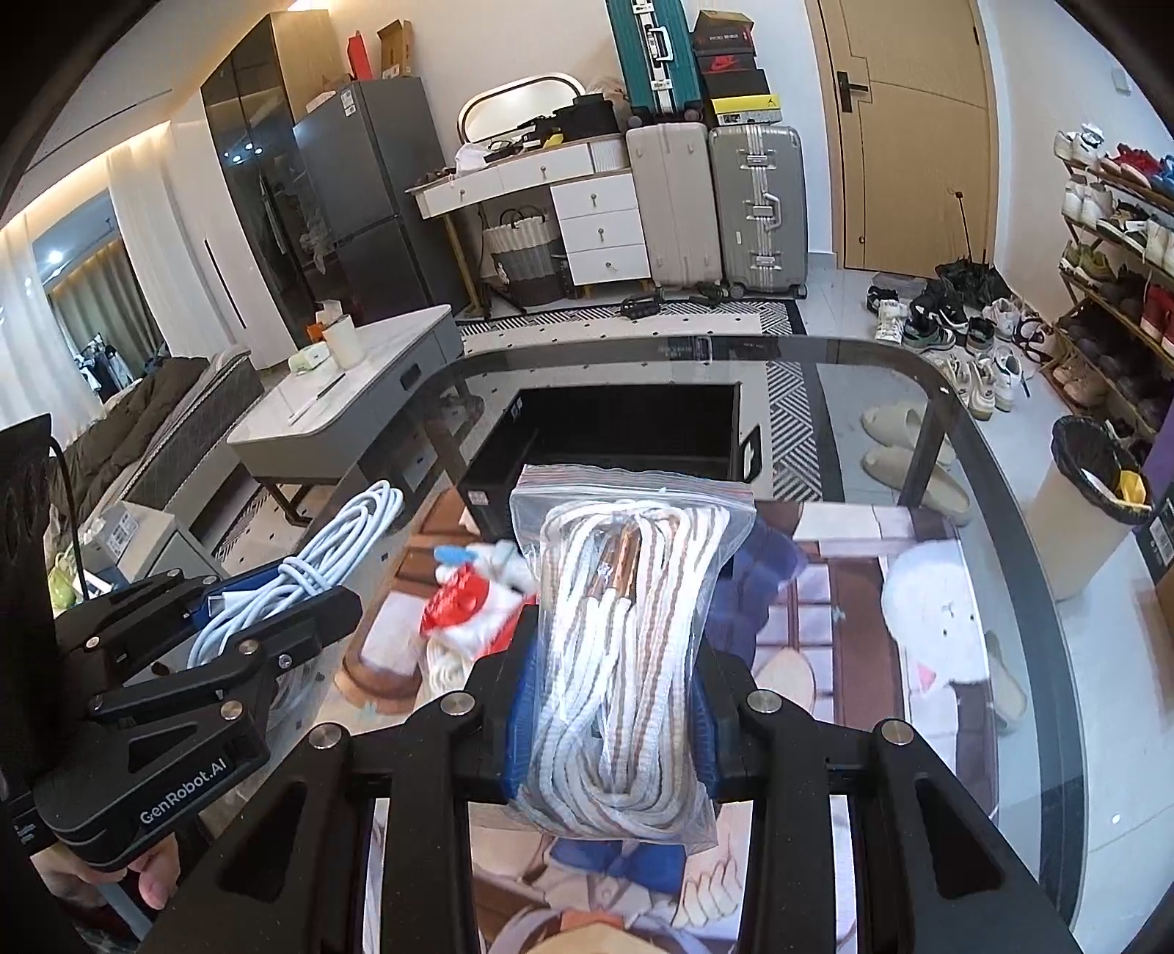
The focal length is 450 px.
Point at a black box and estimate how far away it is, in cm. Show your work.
Location: (679, 428)
Edges: (463, 477), (739, 412)
Size in pixels = √((739 − 463)² + (477 − 412)²) = 284 px
True size ≈ 20.5 cm
Depth = focal length × true size ÷ size in pixels = 450 × 20.5 ÷ 284 = 32.5 cm
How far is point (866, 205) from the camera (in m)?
1.502
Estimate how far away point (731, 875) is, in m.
0.159
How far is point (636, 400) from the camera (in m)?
0.337
